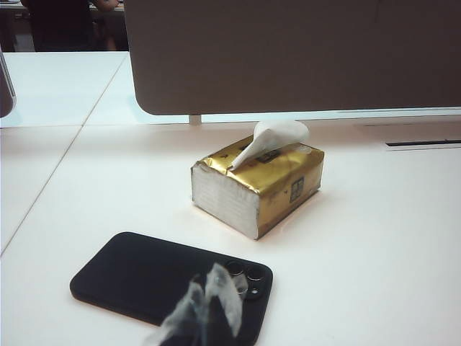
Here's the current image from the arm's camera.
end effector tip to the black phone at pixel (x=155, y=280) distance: 199 mm
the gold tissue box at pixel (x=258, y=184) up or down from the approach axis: down
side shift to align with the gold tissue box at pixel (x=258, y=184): right by 29 mm
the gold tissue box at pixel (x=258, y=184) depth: 322 mm
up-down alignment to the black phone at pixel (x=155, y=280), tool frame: down by 134 mm
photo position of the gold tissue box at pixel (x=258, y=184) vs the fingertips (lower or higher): higher
